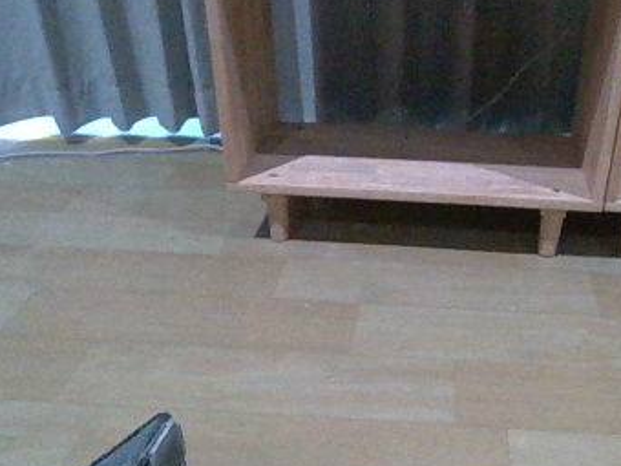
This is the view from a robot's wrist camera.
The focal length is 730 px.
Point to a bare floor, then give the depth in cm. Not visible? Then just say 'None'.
[426, 375], 92.3 cm
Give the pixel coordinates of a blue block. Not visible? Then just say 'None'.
None
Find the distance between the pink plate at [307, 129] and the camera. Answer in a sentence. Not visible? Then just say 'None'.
None
